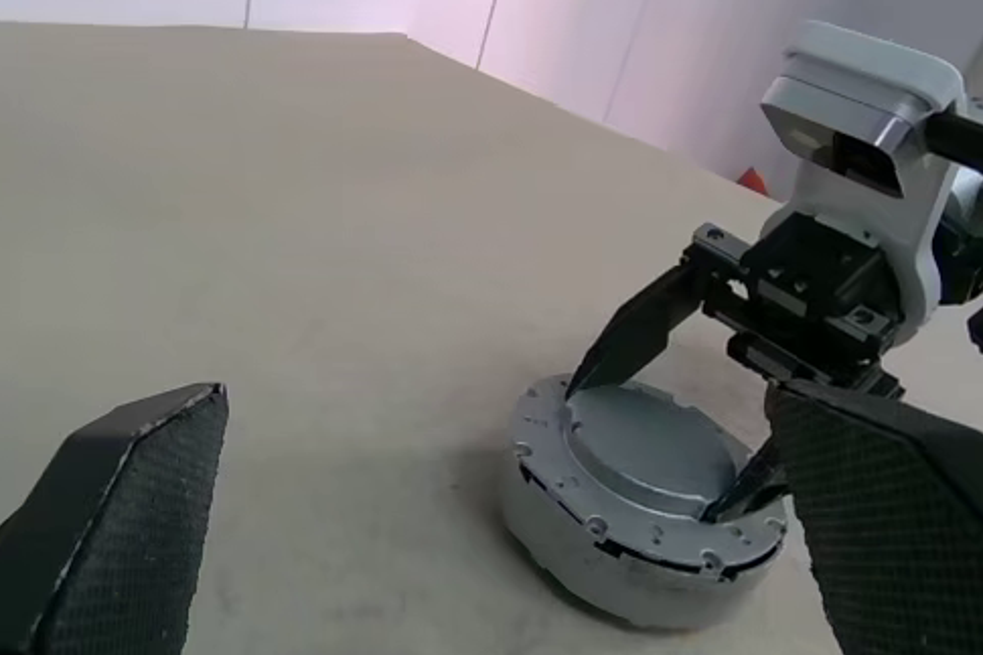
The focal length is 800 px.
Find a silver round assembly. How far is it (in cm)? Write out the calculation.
Pixel: (617, 473)
Edge pixels: (513, 441), (766, 568)
Span in the image = √((766 − 513)² + (568 − 441)²) = 283 px
True span ≈ 8.5 cm
Depth = focal length × true span ÷ span in the image = 800 × 8.5 ÷ 283 = 24.0 cm
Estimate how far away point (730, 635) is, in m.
0.27
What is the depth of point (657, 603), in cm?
24.1
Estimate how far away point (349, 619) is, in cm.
23.4
